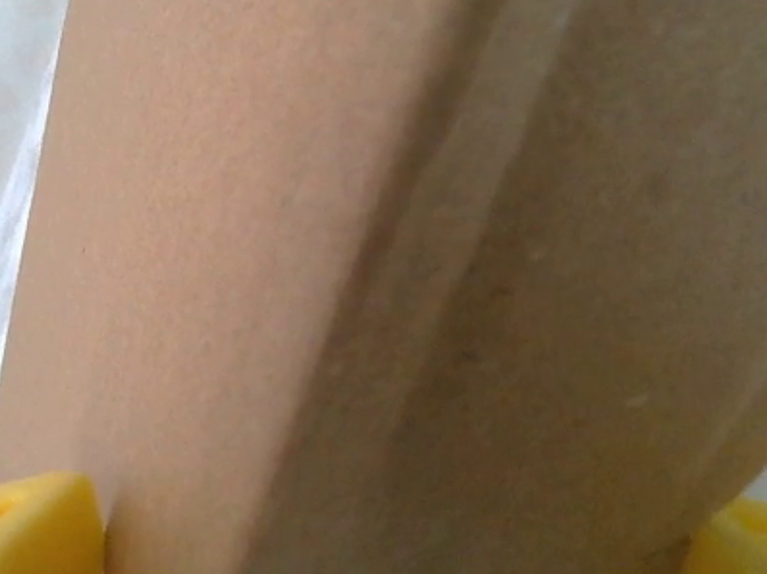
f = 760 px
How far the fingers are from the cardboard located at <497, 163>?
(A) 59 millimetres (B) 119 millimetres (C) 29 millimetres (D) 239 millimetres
A

